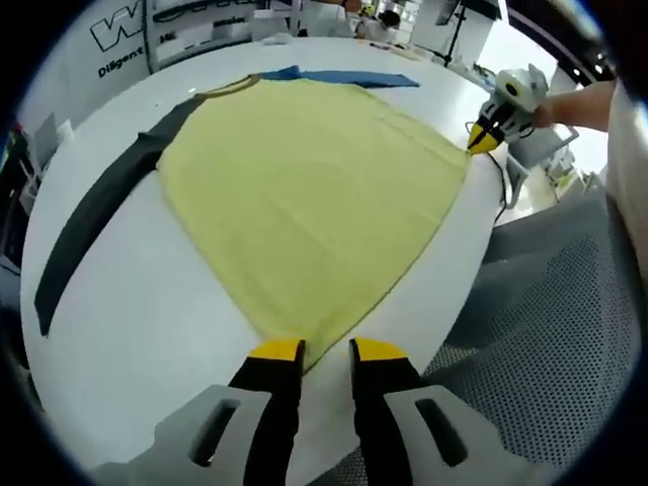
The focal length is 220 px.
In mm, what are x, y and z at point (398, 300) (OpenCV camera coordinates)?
(54, 44, 154)

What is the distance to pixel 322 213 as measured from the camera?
0.180 meters

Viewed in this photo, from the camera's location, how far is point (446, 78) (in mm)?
706

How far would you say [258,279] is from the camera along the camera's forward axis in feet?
0.476

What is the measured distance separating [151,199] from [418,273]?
0.267 meters

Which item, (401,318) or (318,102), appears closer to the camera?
(401,318)

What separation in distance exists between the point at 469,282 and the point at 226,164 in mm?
269

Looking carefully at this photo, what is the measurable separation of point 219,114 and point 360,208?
248 millimetres

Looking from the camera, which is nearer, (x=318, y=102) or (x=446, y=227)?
(x=446, y=227)

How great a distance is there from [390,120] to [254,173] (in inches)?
9.00

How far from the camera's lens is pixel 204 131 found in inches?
8.68

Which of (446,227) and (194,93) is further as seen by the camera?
(194,93)

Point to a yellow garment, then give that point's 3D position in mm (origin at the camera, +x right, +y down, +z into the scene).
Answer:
(304,192), at (-21, -45, 188)

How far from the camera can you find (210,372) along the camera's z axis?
108 mm

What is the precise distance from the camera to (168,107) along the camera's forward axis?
0.264m

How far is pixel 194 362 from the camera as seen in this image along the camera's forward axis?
10.9 cm

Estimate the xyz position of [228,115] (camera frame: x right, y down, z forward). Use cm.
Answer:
(-14.1, -17.9, 24.2)

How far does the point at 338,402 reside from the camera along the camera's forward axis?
11.4 cm

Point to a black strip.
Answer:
[101,208]
